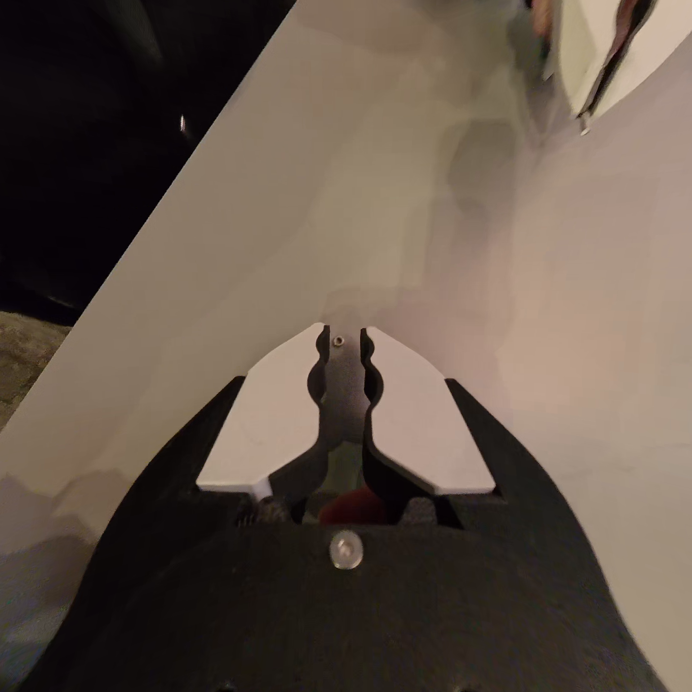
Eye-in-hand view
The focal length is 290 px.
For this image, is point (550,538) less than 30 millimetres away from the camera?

Nope

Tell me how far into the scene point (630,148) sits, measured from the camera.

That's 193 millimetres.

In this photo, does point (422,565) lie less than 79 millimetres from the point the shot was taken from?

Yep

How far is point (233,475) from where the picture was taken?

Point (233,475) sits about 66 millimetres away.

